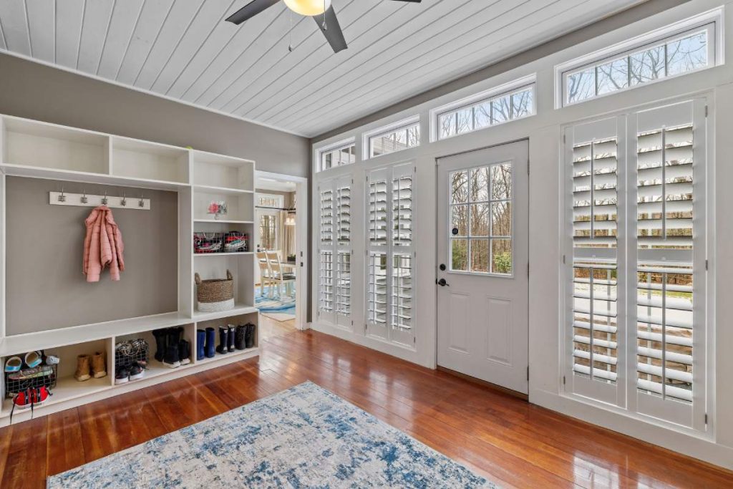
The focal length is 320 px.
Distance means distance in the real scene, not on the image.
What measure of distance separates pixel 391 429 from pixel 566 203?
207cm

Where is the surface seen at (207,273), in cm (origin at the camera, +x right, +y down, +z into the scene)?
(-181, 33, 371)

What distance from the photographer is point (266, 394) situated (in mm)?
2797

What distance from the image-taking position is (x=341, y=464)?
6.25 feet

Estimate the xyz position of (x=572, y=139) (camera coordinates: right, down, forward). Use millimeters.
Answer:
(1510, -772, 2383)

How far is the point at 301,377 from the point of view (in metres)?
3.13

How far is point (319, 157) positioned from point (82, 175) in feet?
8.95

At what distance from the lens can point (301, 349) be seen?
390 cm

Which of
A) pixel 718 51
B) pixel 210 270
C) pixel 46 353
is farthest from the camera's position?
pixel 210 270

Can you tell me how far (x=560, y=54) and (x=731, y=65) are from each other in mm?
943

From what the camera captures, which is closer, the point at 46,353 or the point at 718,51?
the point at 718,51

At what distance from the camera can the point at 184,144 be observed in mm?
3553

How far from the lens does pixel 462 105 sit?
10.3 ft

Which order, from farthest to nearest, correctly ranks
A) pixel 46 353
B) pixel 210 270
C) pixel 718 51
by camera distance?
pixel 210 270 → pixel 46 353 → pixel 718 51

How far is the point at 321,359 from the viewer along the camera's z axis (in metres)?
3.57

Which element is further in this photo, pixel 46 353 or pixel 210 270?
pixel 210 270

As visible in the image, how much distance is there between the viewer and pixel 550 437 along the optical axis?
2148 millimetres

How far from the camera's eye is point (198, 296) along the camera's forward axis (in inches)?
132

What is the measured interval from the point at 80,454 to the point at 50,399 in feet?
2.60

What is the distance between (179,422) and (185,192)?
2.11 m

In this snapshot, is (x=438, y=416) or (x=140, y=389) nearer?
(x=438, y=416)

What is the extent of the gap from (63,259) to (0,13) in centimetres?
182

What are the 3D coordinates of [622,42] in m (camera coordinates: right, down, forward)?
(1.70, -1.34, 2.16)
